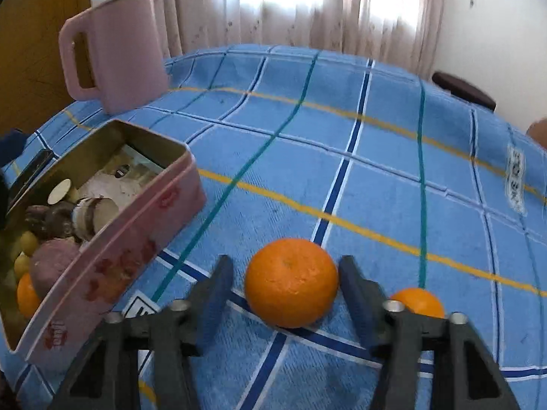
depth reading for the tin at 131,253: 11.5 centimeters.
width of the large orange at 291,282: 4.7 centimeters.
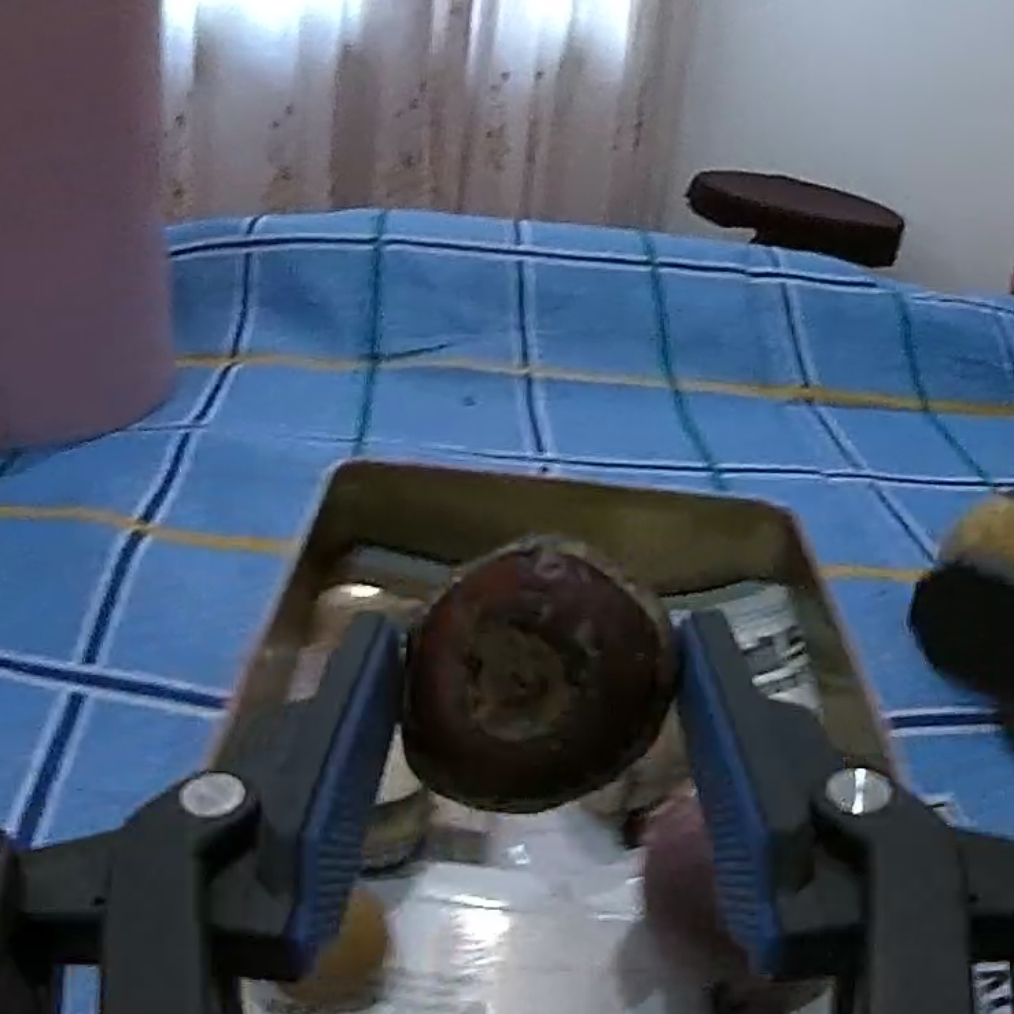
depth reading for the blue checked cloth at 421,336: 43.2 centimeters.
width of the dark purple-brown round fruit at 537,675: 3.7 centimeters.
